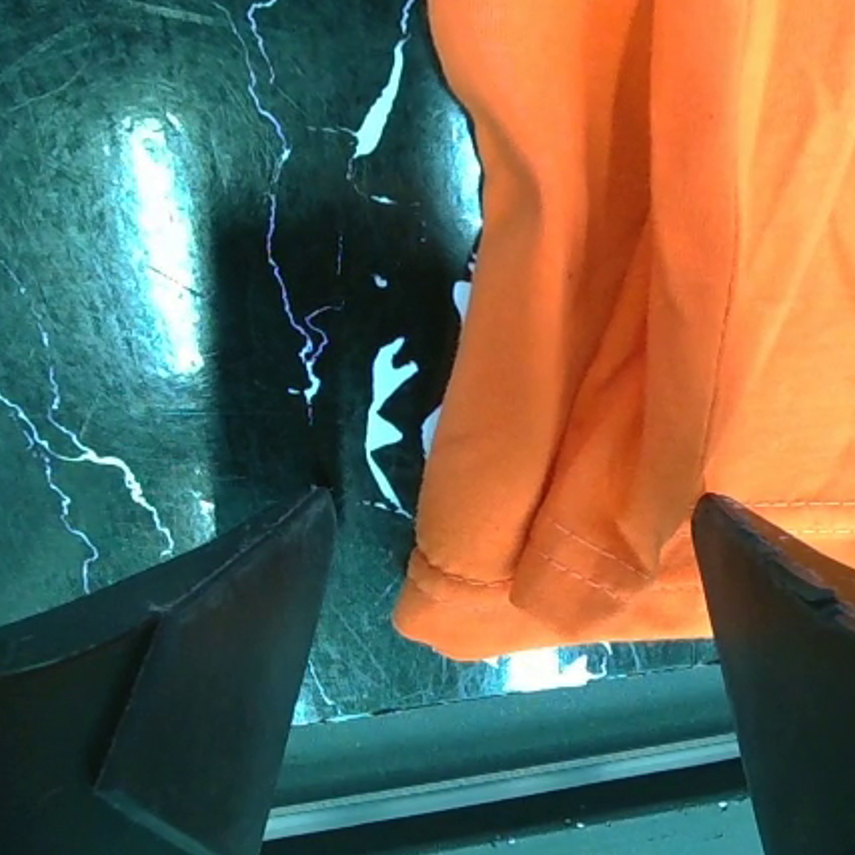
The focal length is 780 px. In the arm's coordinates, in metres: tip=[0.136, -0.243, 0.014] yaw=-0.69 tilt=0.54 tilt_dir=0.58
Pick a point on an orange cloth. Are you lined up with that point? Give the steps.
Orange cloth: at (819, 241)
Spot straight below the gripper: (507, 519)
Error right in the image ~ 0.057 m
Error up in the image ~ 0.052 m
Image right, in the arm's axes = (cos(yaw), sin(yaw)) = (cos(-0.69), sin(-0.69)) = (0.771, -0.637)
Image up, in the arm's axes = (-sin(yaw), cos(yaw)) = (0.637, 0.771)
Move = error right * image right + error up * image up = 0.057 * (0.771, -0.637) + 0.052 * (0.637, 0.771) = (0.077, 0.004) m
New position = tip + move = (0.136, -0.243) + (0.077, 0.004) = (0.213, -0.239) m
Distance to move = sqrt(0.077**2 + 0.004**2) = 0.077 m
Lined up (within 0.02 m)? 0.077 >= 0.02, so no
